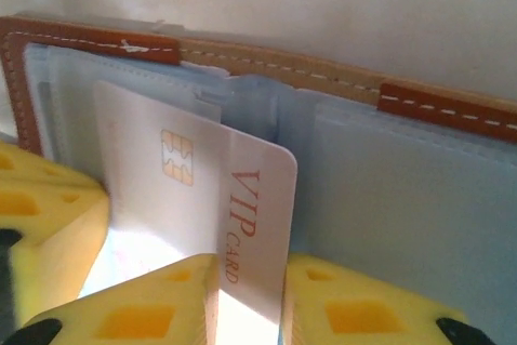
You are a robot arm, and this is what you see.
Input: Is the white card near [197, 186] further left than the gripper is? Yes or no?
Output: yes
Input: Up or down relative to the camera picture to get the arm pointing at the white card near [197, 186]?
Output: Head up to aim at the white card near [197, 186].
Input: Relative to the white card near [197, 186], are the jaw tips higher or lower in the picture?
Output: The jaw tips are lower in the picture.
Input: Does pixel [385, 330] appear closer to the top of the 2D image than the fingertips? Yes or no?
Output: No.
